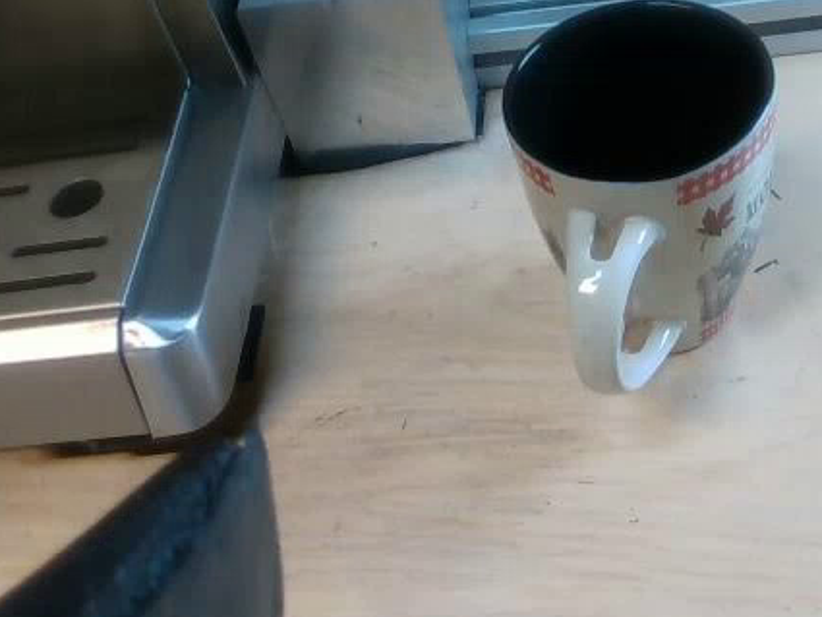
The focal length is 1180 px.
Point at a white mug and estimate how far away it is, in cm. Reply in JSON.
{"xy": [645, 186], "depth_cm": 33.3}
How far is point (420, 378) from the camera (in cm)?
42.4
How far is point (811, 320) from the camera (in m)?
0.41
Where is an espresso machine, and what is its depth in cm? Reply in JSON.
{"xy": [64, 167], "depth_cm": 44.3}
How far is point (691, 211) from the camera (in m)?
0.34
